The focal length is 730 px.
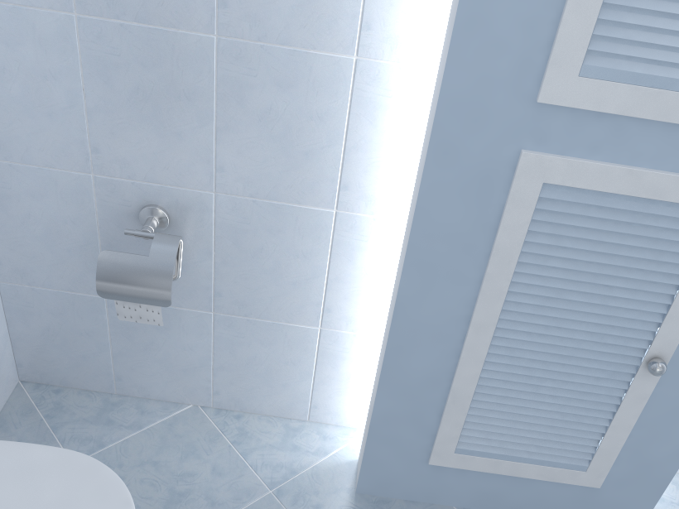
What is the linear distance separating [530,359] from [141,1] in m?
0.99

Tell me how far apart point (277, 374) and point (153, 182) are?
587 mm

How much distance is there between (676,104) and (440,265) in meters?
0.47

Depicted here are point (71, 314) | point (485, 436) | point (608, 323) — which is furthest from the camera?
point (71, 314)

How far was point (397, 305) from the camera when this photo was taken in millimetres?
1406

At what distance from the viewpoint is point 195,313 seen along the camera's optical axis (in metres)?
1.73

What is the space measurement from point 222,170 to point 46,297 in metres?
0.58

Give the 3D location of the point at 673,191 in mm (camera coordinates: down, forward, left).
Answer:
(-104, 1196, -551)

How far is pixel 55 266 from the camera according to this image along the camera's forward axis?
1.69 m

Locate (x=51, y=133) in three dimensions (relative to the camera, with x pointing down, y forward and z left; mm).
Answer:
(-240, 1483, 572)

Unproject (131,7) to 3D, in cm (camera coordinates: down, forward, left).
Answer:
(-44, 132, 37)

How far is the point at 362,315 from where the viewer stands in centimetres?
169

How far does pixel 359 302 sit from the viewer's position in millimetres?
1670

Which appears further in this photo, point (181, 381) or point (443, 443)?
point (181, 381)

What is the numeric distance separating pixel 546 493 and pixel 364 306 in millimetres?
619

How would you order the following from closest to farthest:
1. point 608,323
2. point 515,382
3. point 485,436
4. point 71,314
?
point 608,323 < point 515,382 < point 485,436 < point 71,314

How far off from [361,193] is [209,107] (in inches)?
13.5

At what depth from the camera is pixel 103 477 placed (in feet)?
4.22

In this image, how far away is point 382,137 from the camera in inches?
55.9

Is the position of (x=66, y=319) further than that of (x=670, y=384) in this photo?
Yes

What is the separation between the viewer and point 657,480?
5.39 feet

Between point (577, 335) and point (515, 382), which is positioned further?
point (515, 382)

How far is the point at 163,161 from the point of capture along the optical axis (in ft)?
4.92
